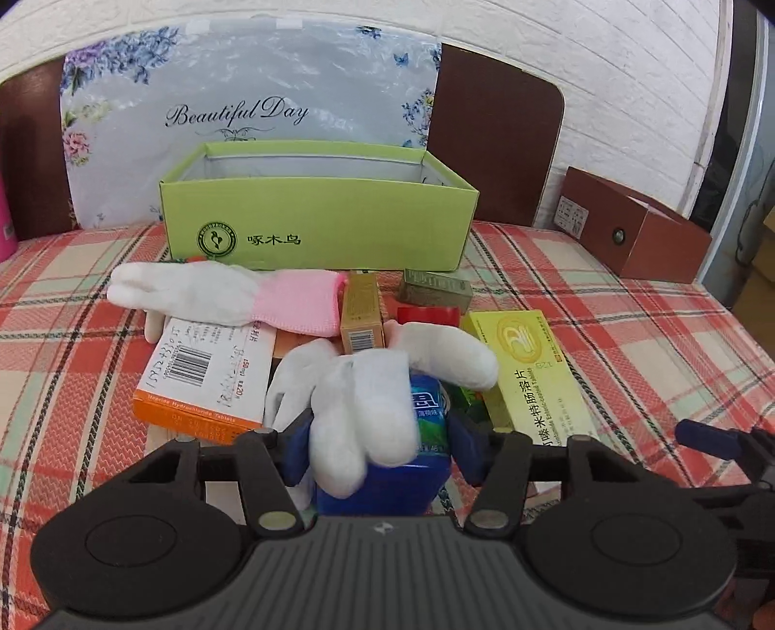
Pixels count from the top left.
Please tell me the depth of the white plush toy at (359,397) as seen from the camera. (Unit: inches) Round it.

5 inches.

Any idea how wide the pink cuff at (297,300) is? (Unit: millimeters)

53 millimeters.

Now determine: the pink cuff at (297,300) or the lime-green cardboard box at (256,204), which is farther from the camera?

The lime-green cardboard box.

